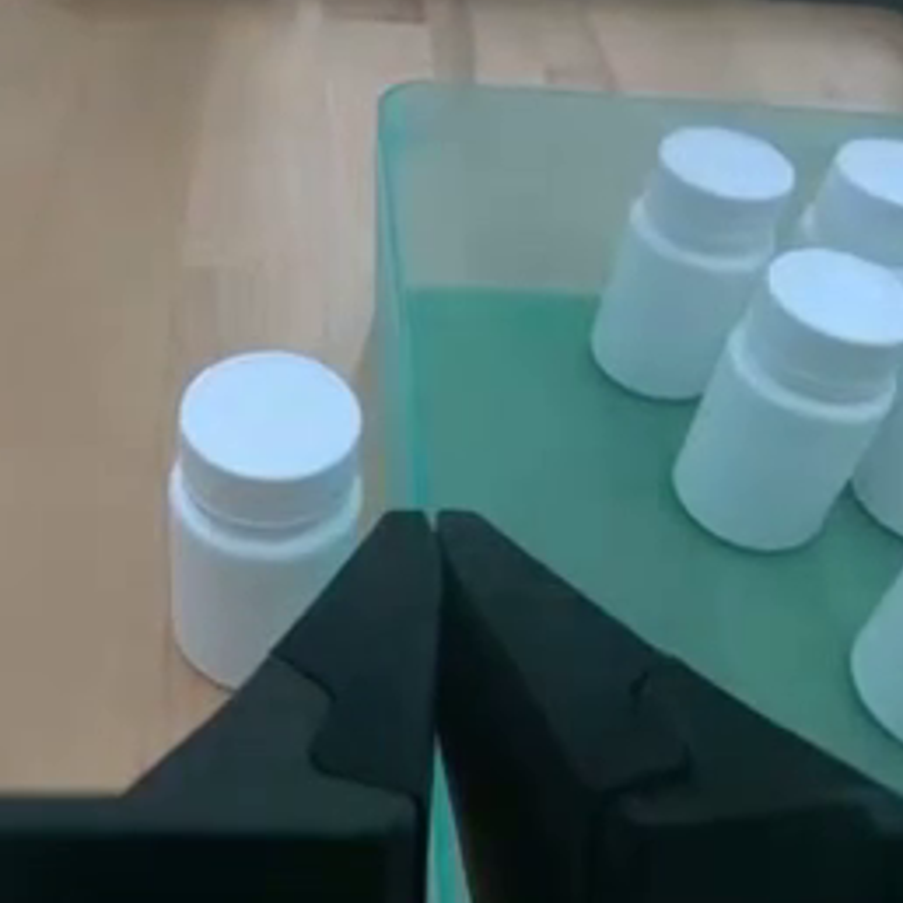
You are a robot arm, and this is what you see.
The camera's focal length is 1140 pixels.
Give me the longest visible dimension of the bottle at (799, 390). around 7 cm
Could you tell me the width of the bottle at (799, 390)? around 4 cm
Estimate the cap at (271, 407)'s real width, not how big it looks in the image. around 3 cm
What distance is there between the cap at (271, 407) and the bottle at (799, 390)? around 12 cm
Which is at a greater distance from the camera, the bottle at (799, 390) or the cap at (271, 407)? the bottle
